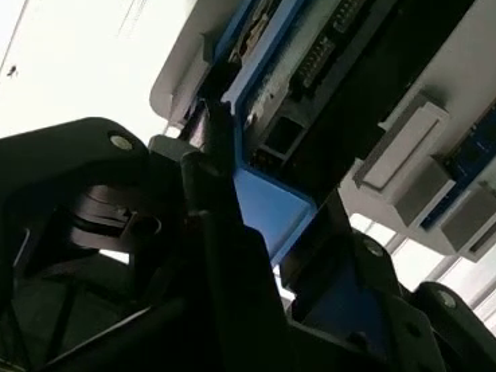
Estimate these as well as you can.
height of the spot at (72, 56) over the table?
Its height is 0 millimeters.

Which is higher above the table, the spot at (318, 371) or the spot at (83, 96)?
The spot at (318, 371) is higher.

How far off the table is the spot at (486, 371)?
It's 195 millimeters up.

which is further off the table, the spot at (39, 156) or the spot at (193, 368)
It's the spot at (193, 368).

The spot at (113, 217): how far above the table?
It's 170 millimeters up.

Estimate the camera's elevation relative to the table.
The camera is at 262 millimeters.

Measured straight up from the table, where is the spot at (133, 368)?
Its height is 212 millimeters.

